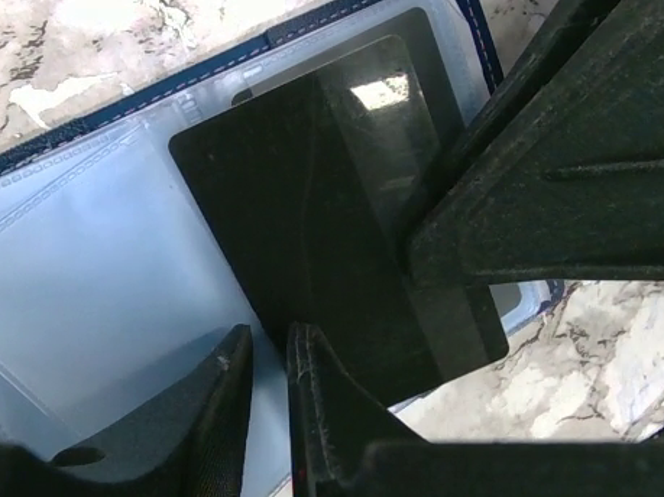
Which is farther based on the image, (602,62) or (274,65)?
(274,65)

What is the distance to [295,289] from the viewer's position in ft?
0.495

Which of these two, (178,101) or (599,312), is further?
(599,312)

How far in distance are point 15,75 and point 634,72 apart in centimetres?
12.0

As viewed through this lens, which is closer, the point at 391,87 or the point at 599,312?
the point at 391,87

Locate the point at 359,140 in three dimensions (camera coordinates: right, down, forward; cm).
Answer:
(0.6, -2.5, 14.8)

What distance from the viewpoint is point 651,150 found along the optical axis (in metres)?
0.124

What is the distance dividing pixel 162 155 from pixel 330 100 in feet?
0.131

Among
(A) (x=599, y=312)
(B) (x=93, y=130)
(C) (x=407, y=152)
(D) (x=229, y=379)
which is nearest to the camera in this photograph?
(D) (x=229, y=379)

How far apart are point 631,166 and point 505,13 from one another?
0.233 ft

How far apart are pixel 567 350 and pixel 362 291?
0.088 metres

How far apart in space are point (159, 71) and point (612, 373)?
17.6 centimetres

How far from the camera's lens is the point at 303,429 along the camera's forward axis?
0.279 ft

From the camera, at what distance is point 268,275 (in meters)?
0.148

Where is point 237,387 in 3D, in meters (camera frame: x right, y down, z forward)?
(-0.017, 0.025, 0.112)

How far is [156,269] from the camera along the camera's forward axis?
0.457 ft

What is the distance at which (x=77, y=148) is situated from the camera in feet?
0.423

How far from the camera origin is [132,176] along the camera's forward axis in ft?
0.441

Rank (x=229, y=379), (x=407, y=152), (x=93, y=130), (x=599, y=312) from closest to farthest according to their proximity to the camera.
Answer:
(x=229, y=379)
(x=93, y=130)
(x=407, y=152)
(x=599, y=312)

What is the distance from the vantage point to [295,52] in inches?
5.77

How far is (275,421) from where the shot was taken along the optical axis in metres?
0.159

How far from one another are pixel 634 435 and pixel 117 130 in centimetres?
20.3

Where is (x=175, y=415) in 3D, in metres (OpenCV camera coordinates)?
(-0.022, 0.024, 0.088)
